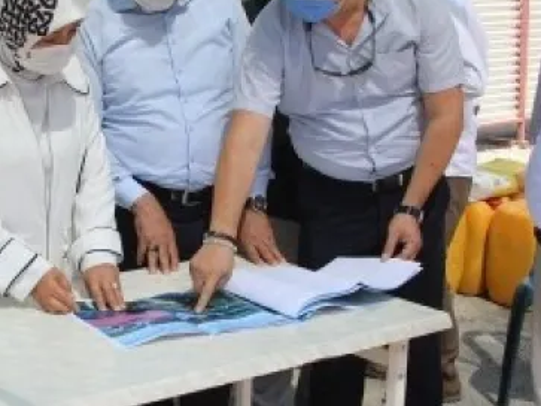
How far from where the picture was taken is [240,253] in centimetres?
341

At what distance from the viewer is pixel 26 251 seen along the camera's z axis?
276cm

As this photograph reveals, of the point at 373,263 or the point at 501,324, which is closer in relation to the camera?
the point at 373,263

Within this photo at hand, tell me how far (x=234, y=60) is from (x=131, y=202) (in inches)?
22.1

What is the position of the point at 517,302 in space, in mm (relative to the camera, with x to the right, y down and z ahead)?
(951, 384, 4767)

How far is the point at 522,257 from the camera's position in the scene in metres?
5.91

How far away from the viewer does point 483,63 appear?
476 cm

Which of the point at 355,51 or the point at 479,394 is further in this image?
the point at 479,394

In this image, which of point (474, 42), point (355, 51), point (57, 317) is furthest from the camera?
point (474, 42)

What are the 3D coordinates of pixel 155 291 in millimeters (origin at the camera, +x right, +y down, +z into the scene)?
(-288, 222, 3034)

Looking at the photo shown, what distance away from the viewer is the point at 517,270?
5.94m

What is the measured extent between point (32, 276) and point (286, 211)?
1.10 m

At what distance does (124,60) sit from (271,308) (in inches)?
39.1

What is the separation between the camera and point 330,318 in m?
2.85

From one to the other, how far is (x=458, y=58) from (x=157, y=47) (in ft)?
2.80

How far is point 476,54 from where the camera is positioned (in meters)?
4.69

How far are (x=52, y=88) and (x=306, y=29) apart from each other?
0.74 meters

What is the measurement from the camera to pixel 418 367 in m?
3.40

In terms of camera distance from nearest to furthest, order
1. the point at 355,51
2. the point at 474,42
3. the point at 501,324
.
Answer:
the point at 355,51
the point at 474,42
the point at 501,324

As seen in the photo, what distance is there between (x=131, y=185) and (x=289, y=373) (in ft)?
4.29

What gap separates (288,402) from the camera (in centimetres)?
431

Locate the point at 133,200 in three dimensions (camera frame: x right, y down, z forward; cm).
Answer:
(-39, -1, 342)

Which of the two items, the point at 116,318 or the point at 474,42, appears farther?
the point at 474,42
